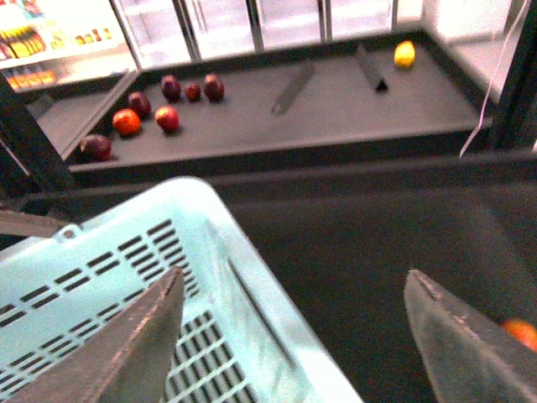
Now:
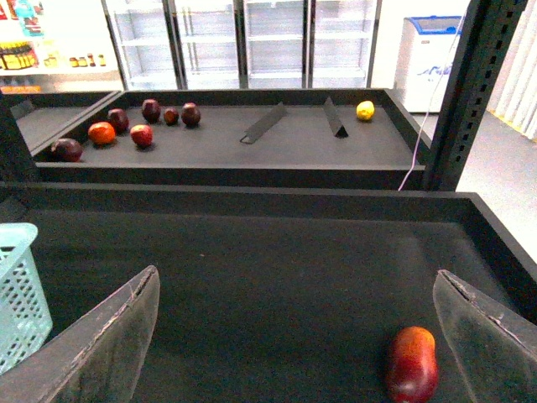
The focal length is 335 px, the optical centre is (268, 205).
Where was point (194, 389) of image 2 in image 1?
out of view
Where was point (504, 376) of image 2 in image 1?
on the gripper
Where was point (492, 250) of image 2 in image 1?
out of view
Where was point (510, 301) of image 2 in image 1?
out of view
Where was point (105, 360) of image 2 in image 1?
on the gripper
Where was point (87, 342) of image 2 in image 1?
on the gripper
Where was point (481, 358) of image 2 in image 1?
on the gripper
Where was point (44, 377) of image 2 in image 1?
on the gripper
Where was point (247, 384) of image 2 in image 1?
out of view
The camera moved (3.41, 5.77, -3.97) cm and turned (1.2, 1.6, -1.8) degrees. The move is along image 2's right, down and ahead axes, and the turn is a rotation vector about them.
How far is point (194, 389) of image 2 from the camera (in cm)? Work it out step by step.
Same point in image 1: out of view, so can't triangulate
Depth by eye ~ 47.2 cm
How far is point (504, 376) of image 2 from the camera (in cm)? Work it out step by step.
Same point in image 1: it moves with the camera, so can't triangulate
Depth by eye ~ 7.3 cm
